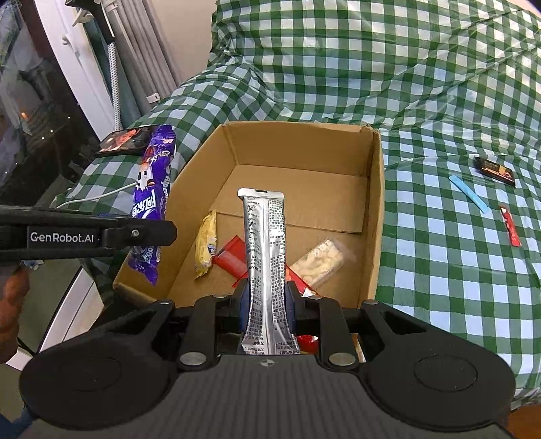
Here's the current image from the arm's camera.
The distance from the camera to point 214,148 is 43.6 centimetres.
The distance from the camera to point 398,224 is 39.3 centimetres.
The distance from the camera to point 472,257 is 31.5 centimetres.
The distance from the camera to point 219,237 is 40.9 centimetres.
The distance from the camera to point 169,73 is 90.3 centimetres.
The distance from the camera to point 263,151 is 47.1 centimetres.
